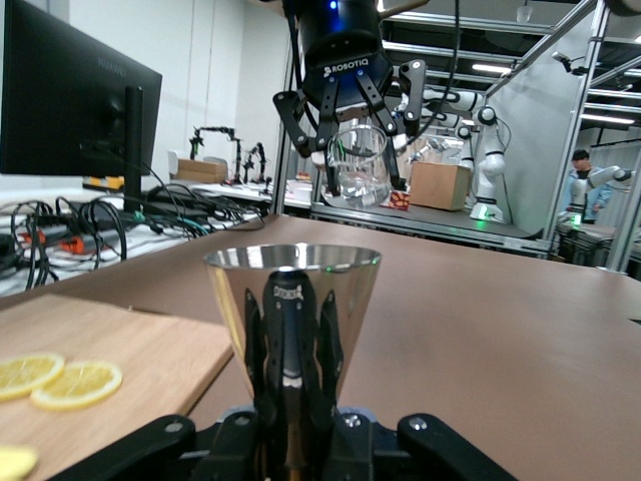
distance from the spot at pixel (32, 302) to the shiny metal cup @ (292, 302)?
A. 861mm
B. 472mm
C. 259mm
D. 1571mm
B.
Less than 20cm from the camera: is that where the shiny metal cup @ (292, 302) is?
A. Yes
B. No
A.
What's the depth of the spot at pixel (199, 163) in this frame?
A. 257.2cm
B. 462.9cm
A.
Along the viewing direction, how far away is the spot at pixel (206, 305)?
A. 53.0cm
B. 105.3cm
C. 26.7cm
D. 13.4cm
A.
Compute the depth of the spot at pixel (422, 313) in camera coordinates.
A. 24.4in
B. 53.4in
A.
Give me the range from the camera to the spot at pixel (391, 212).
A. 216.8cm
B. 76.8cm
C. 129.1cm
A.
